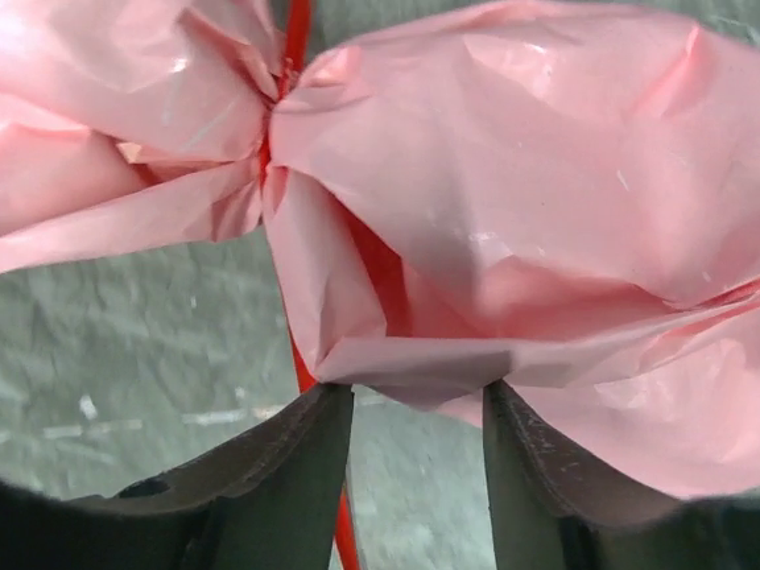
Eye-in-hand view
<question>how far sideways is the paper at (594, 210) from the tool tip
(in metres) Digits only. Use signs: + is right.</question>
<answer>+0.04</answer>
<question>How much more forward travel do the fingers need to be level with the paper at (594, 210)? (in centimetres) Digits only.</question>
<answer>3</answer>
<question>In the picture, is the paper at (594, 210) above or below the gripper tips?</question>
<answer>above</answer>
